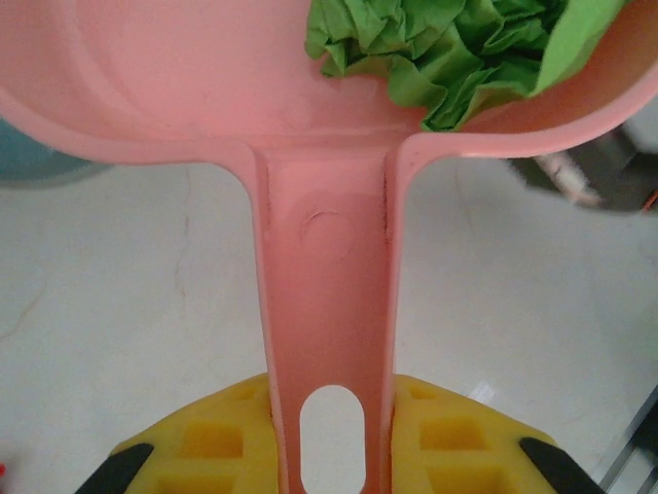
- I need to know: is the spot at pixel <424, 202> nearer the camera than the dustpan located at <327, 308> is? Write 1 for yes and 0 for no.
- 0
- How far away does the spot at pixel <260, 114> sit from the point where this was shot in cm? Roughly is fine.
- 10 centimeters
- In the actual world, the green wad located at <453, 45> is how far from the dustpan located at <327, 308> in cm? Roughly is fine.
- 7 centimeters
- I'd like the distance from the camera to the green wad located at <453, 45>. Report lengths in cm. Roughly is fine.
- 9 centimeters
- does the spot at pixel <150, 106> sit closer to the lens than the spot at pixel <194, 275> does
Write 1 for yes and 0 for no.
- 1
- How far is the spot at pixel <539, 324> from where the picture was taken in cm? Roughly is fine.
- 37 centimeters
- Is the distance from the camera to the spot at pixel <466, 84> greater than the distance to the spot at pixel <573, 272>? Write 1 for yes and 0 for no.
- 0
